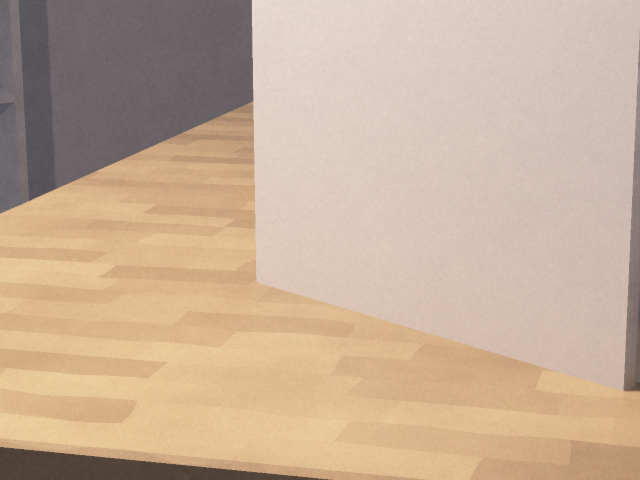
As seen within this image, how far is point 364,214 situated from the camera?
22.10 inches

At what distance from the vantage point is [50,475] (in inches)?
17.23

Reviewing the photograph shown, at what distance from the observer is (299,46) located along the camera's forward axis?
0.574m

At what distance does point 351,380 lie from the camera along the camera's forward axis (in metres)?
0.492

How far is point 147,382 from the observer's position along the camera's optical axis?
49.2 centimetres

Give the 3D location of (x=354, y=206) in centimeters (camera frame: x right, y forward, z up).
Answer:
(1.3, 56.5, 1.3)

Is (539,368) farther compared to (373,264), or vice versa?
(373,264)

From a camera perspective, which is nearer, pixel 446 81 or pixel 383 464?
pixel 383 464

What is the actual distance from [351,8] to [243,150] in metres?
0.400

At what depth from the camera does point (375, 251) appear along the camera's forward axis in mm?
560

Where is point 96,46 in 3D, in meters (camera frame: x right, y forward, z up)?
(-0.443, 2.875, 0.384)

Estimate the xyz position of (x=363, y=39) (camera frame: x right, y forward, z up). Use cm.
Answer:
(1.6, 54.6, 7.6)

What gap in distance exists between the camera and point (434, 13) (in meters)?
0.517

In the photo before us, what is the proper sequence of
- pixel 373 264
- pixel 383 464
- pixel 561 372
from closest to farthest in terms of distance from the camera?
pixel 383 464 < pixel 561 372 < pixel 373 264

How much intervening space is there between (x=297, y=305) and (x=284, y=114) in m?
0.078

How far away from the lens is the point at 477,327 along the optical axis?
52.6cm

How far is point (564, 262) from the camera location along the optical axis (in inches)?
19.31

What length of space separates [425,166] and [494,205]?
0.115ft

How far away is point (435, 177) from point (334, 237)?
2.50 inches

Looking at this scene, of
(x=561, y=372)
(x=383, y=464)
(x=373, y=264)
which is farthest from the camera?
(x=373, y=264)

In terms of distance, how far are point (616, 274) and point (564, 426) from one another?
57mm

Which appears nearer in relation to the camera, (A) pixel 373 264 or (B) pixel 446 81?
(B) pixel 446 81

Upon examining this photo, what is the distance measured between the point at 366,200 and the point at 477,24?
0.295ft
